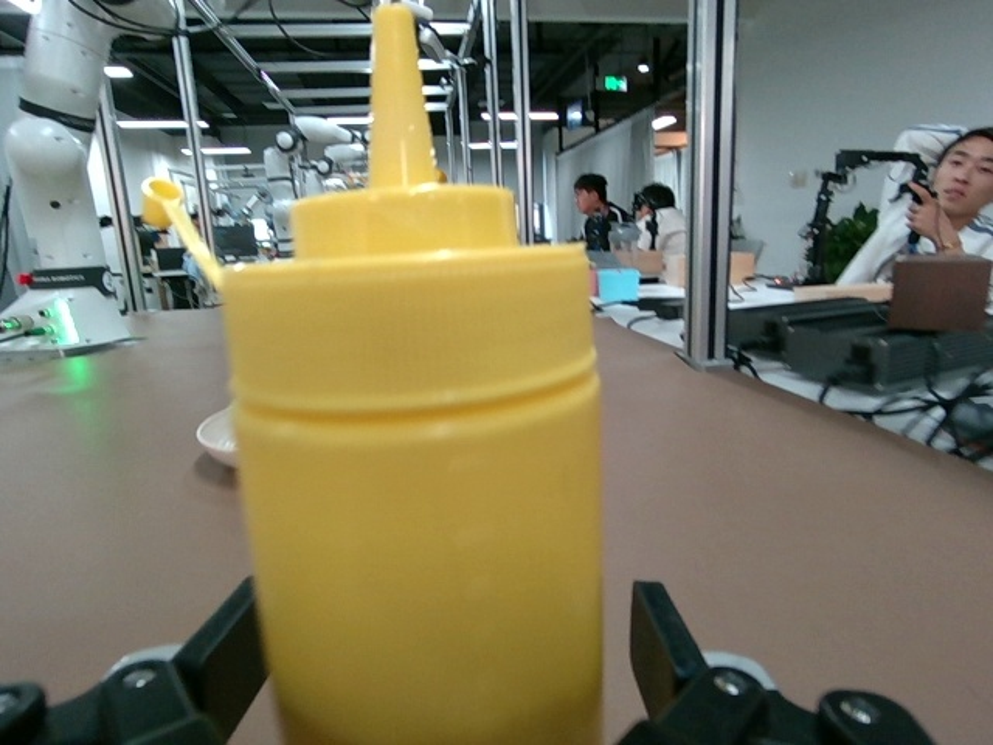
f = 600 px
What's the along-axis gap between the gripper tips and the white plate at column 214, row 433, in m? About 0.333 meters
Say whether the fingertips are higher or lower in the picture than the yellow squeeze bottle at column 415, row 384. Lower
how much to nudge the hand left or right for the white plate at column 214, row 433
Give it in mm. Left: 223 millimeters
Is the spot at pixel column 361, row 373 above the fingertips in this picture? Yes
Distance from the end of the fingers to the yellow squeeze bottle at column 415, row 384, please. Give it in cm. About 10.3 centimeters
